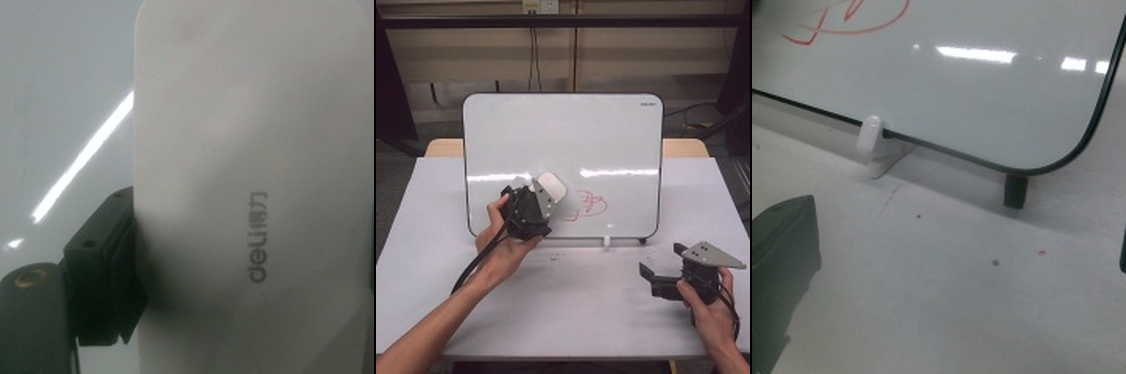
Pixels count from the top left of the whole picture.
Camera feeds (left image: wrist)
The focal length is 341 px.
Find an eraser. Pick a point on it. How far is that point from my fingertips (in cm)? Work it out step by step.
Where the fingertips would meet: pixel (246, 209), depth ≈ 11.4 cm
Eraser: pixel (254, 177), depth ≈ 8.1 cm
Forward = object depth - fingertip depth = 8.1 - 11.4 = -3.3 cm
Right of the fingertips ≈ -0.1 cm
Down from the fingertips ≈ -1.0 cm
Straight-line distance = √(forward² + right² + down²) = √((-3.3)² + (-0.1)² + (-1.0)²) = 3.4 cm
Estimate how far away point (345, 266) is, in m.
0.084
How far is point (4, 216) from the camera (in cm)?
11.3
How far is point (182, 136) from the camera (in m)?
0.081
